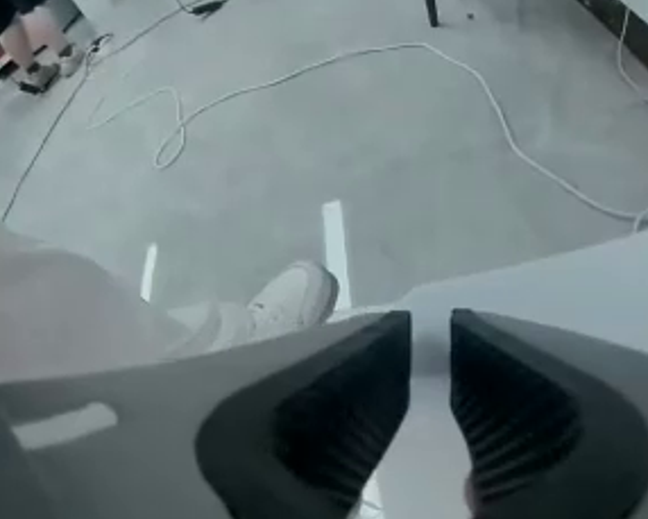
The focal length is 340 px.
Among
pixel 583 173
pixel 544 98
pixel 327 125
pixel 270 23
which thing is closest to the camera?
pixel 583 173

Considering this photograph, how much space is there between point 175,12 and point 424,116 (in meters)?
1.597

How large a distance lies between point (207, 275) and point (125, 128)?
0.734 meters

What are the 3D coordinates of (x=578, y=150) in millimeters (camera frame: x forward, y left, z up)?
(464, -437, 166)

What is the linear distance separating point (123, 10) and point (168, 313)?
2.576 metres

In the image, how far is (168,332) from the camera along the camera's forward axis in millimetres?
423

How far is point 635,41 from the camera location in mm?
422

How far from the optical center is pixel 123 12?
75.42 inches

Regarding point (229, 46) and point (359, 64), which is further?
point (229, 46)

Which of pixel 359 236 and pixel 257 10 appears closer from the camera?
pixel 359 236

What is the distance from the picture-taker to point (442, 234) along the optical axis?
1.741 ft

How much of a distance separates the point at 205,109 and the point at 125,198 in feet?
1.051

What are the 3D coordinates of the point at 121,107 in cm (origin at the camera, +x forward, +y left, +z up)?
(116.5, 77.6, 49.3)

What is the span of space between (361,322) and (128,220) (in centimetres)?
90.9

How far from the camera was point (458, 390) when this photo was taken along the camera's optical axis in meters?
0.109

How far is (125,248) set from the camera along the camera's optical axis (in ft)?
2.713

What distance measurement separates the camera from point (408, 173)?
1.952 ft

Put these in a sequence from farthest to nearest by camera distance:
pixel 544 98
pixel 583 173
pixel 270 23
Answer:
pixel 270 23
pixel 544 98
pixel 583 173

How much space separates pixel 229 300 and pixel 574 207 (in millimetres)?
607

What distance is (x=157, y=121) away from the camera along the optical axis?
1.012 metres

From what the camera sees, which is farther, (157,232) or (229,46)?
(229,46)

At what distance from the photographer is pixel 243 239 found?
0.693 metres

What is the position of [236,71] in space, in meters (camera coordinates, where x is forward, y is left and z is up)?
(0.961, 0.294, 0.545)
